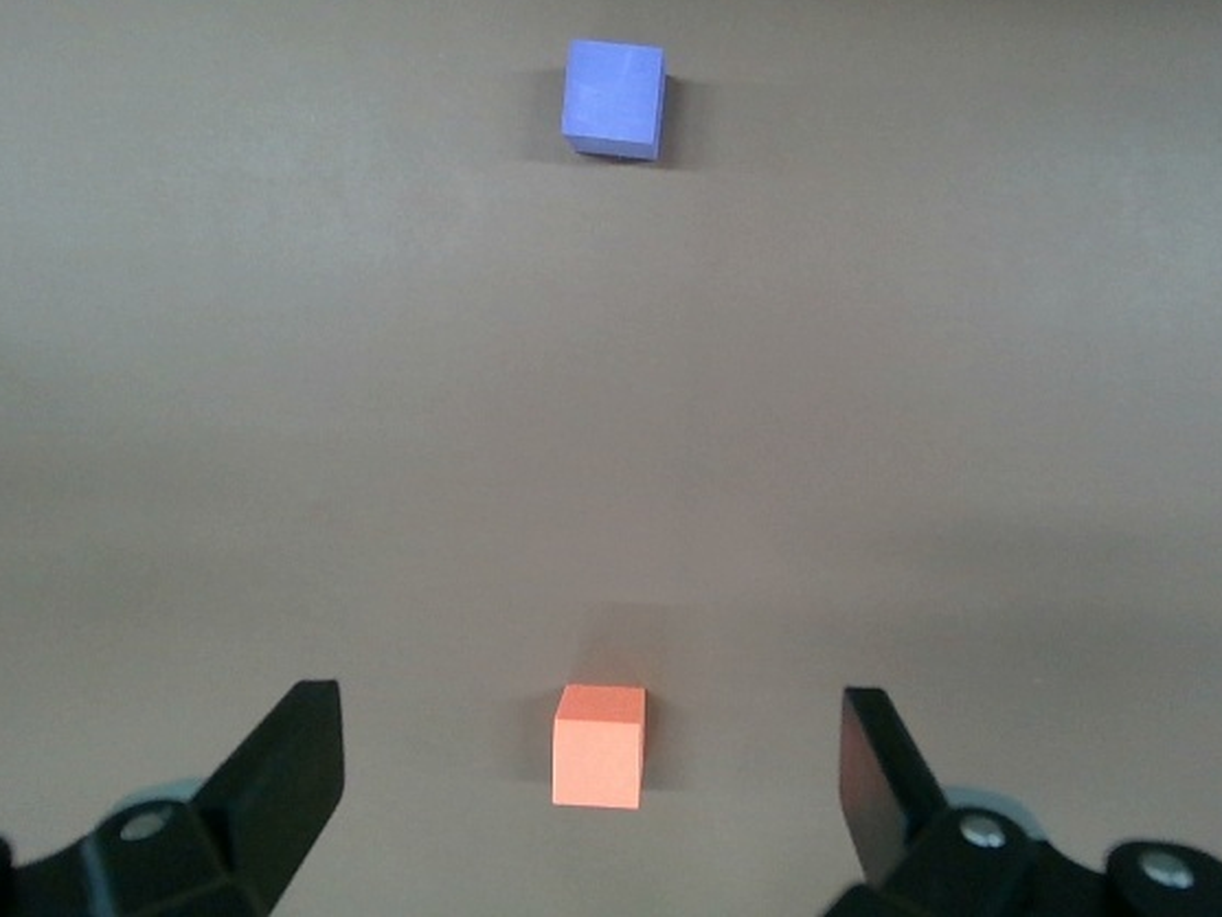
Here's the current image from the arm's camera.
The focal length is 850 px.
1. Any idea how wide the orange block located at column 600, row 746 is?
I'd put it at 6.5 centimetres.
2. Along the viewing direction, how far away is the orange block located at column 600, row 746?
59.2 centimetres.
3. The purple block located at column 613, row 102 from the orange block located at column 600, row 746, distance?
About 43.7 centimetres apart.
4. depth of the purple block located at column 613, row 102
About 54.2 centimetres from the camera.
